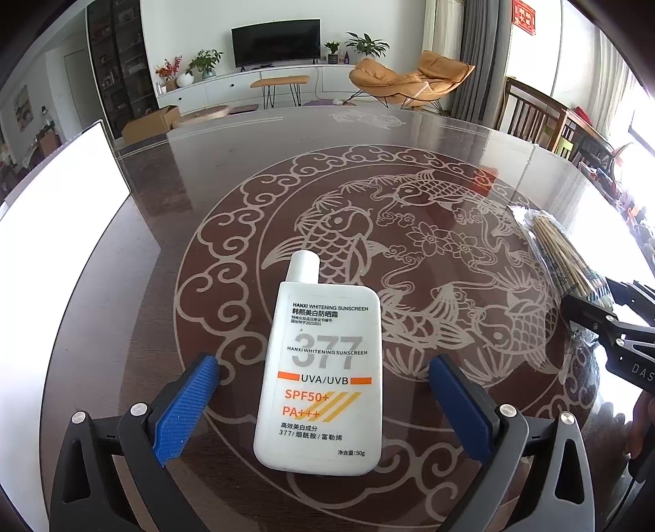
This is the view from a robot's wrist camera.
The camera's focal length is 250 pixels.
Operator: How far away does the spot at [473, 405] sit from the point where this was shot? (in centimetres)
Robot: 6.8 cm
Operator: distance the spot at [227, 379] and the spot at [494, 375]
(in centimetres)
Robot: 14.0 cm
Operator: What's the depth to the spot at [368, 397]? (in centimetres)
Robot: 8.9 cm
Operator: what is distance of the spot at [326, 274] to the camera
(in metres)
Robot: 0.148 m
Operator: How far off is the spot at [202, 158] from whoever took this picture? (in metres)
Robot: 0.250 m
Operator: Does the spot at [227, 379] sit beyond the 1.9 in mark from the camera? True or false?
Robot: true
